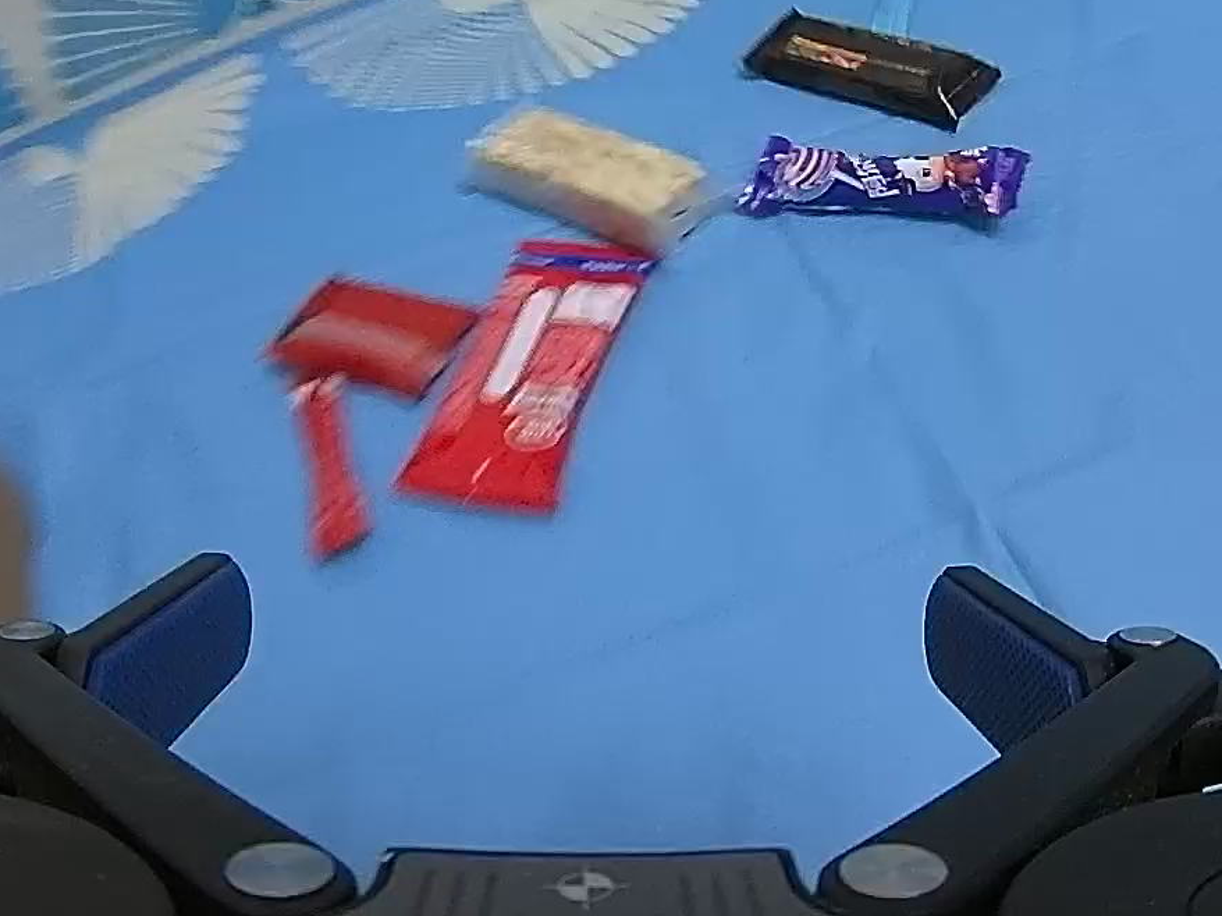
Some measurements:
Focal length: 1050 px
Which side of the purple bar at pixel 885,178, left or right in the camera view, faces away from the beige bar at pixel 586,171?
right
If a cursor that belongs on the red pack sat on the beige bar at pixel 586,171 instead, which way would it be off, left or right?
right
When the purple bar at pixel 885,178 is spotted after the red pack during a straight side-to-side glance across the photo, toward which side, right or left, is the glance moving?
right
